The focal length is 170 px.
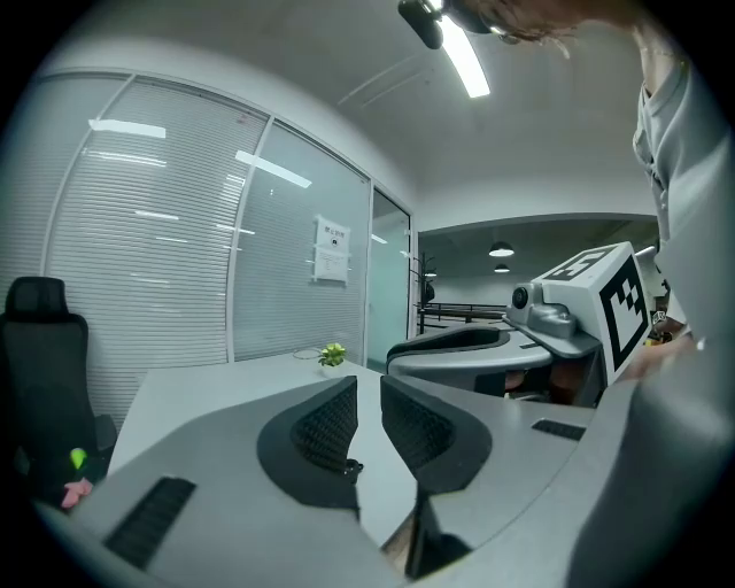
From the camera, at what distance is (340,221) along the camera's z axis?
1336mm

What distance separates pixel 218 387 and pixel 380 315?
5.124 feet

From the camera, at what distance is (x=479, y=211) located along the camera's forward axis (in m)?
1.799

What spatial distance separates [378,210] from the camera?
5.837ft

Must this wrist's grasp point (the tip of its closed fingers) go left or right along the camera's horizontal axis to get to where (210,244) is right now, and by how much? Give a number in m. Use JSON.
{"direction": "left", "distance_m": 0.795}

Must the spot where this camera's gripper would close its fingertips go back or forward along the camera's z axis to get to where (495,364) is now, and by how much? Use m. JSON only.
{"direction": "back", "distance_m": 0.034}

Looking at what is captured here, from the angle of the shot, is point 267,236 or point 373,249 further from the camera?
point 373,249

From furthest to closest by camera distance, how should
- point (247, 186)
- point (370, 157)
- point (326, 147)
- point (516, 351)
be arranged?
point (370, 157), point (326, 147), point (247, 186), point (516, 351)

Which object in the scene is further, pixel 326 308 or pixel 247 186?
pixel 326 308

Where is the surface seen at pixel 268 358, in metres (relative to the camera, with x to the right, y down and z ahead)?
(-0.572, 0.375, 0.878)

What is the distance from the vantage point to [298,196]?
41.14 inches

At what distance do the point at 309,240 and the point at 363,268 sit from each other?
569 millimetres

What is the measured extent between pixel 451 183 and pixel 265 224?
237.3cm

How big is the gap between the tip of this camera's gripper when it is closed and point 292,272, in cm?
107.7

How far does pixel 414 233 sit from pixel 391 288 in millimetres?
938

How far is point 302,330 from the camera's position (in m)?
1.106

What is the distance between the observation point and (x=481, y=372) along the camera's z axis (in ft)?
0.257

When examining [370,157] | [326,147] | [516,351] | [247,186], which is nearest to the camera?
[516,351]

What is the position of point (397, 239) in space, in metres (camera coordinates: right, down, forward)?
(0.373, -0.681, 2.104)

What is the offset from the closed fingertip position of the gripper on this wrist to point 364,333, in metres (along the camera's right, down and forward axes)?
(-0.041, 0.312, 1.439)

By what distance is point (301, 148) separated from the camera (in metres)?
1.018

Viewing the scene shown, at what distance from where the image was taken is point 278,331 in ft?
3.216

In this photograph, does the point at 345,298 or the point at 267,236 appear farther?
the point at 345,298

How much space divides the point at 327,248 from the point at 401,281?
3.927 ft

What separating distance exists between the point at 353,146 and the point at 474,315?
7.704ft

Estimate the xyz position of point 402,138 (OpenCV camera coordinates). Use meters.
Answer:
(0.514, -2.330, 2.058)

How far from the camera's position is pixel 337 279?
4.344 ft
